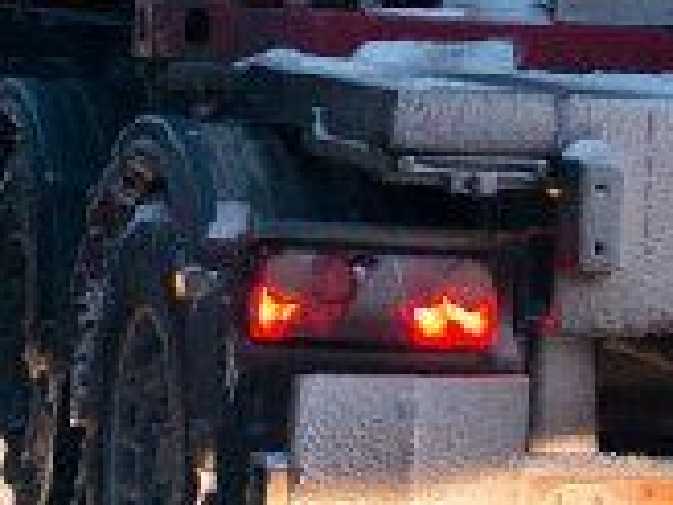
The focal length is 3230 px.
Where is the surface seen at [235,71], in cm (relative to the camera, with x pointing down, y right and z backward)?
(-37, -21, -669)

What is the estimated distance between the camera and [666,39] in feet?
22.7

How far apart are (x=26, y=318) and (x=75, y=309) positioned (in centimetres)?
97

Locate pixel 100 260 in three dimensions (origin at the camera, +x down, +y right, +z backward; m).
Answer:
(0.02, -0.51, -6.99)

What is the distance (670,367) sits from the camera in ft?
20.0

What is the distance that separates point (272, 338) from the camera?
5.80m

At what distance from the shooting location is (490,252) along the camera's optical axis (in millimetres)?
5858

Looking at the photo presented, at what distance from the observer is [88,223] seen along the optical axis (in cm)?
711

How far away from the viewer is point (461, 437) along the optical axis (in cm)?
576

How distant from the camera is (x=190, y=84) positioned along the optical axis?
6.89 metres

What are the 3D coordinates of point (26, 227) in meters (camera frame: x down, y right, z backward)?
(-0.06, -0.79, -8.26)

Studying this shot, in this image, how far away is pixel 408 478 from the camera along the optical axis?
573cm

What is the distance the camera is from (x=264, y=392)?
5806 millimetres

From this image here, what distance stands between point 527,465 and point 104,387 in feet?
4.40

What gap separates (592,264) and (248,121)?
47.5 inches

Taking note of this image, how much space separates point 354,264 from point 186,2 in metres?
1.14
